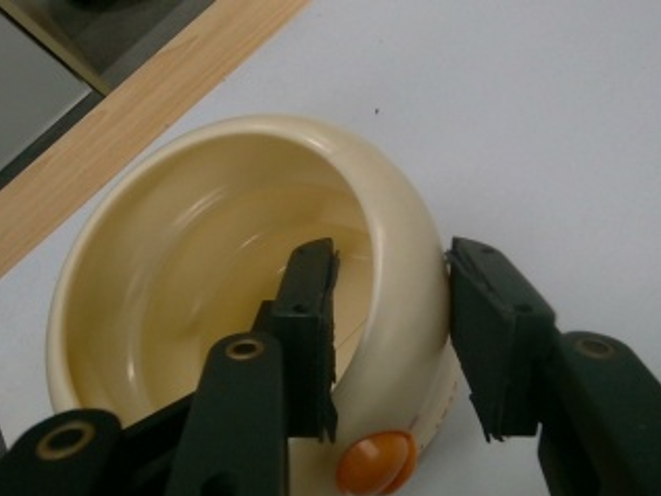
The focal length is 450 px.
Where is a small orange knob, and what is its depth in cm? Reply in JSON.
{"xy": [376, 463], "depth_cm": 7.8}
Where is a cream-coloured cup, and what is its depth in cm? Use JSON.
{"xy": [267, 182], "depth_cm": 15.4}
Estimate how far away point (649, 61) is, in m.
0.199
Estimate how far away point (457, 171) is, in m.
0.206
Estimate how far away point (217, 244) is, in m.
0.166
